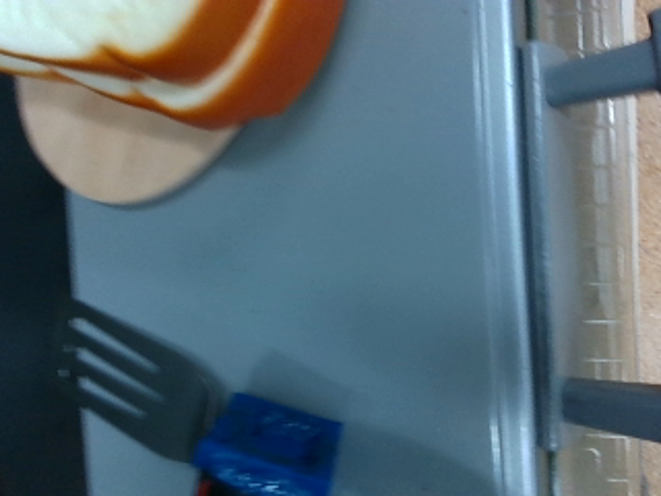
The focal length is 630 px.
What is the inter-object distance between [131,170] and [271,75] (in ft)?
0.281

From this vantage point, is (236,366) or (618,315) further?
(618,315)

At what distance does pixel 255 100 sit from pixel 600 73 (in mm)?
103

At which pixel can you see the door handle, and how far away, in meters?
[602,75], 0.189 meters

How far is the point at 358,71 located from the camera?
0.215m

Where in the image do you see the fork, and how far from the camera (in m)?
[114,373], 0.260 m

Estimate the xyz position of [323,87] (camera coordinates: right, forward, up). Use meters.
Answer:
(-0.006, 0.219, 0.055)

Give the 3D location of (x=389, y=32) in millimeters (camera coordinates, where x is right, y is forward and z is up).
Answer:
(16, 211, 71)

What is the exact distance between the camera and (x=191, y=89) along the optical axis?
6.72 inches

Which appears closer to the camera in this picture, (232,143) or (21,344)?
(232,143)

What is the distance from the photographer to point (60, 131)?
248 millimetres

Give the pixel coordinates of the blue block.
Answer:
[269,445]

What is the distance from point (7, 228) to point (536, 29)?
13.54 inches

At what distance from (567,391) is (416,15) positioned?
0.131 meters

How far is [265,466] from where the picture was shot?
0.186 metres

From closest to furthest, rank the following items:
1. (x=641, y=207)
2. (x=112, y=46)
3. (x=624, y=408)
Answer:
(x=112, y=46)
(x=624, y=408)
(x=641, y=207)

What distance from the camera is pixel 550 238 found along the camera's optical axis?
20.2 centimetres

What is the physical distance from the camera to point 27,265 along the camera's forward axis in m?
0.428

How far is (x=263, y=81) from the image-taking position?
0.176m

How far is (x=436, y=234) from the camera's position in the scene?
0.207m
